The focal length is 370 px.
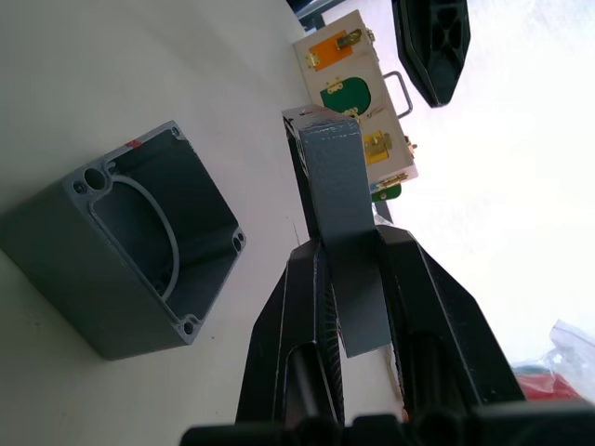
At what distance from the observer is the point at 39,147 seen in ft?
0.41

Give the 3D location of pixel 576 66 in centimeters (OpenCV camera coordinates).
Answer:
(57.7, -32.1, 74.5)

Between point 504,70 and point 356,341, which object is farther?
point 504,70

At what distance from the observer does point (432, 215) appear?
79.3cm

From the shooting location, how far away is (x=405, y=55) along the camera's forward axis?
17.3cm

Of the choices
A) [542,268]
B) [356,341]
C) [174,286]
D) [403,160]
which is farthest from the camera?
[542,268]

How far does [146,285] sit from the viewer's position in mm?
114

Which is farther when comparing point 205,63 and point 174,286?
point 205,63

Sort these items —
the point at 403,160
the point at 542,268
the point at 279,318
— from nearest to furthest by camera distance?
the point at 279,318
the point at 403,160
the point at 542,268

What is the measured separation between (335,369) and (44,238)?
9.4 centimetres

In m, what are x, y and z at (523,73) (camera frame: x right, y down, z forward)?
(0.479, -0.313, 0.763)

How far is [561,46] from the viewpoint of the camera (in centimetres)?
75.2

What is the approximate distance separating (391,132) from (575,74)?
522 millimetres

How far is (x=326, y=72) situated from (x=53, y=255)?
0.55 metres

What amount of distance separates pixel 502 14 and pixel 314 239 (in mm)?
931

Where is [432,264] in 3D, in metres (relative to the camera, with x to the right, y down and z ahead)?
(0.028, 0.009, 0.076)

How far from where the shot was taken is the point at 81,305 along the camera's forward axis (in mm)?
118

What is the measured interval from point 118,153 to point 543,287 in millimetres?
841

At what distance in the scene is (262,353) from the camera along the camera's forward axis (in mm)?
65

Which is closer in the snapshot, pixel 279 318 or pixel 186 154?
pixel 279 318

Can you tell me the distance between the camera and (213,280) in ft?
0.51

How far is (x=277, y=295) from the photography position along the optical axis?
7.5 centimetres

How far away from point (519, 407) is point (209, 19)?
337mm
